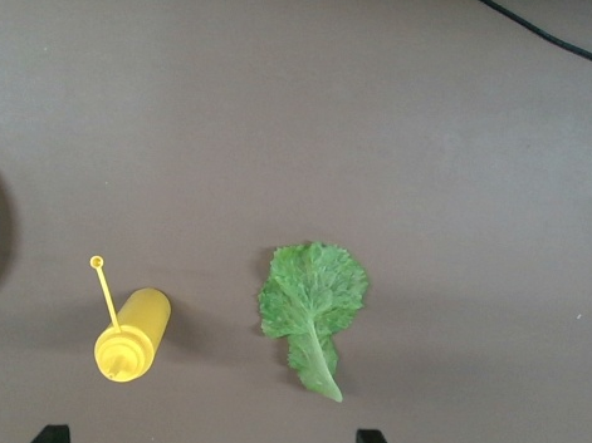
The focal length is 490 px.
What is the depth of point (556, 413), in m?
0.577
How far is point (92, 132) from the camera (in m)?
0.495
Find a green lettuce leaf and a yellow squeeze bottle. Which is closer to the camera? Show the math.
Green lettuce leaf: at (312, 295), depth ≈ 51.6 cm
Yellow squeeze bottle: at (127, 345), depth ≈ 38.0 cm
Comparison: 38.0 < 51.6
Answer: yellow squeeze bottle
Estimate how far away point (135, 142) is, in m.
0.499
